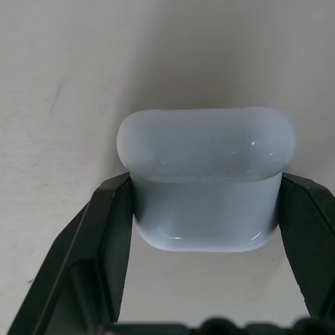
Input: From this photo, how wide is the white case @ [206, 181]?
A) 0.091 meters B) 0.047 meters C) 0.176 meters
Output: B)
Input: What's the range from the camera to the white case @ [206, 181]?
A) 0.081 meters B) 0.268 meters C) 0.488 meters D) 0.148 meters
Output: A)
